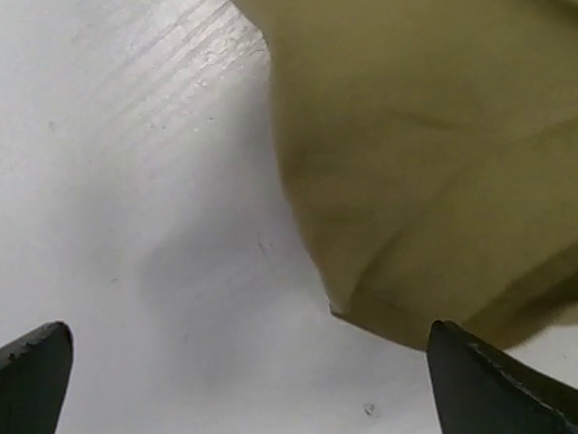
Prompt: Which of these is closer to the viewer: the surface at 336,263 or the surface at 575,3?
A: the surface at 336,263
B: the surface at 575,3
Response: B

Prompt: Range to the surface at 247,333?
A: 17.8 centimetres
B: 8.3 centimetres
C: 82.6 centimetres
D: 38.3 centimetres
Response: A

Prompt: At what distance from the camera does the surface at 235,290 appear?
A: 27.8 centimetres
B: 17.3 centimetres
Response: B

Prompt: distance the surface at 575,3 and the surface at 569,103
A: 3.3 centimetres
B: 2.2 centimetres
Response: B

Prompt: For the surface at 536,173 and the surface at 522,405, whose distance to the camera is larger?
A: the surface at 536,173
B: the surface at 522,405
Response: A

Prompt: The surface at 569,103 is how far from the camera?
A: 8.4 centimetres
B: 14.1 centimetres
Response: B

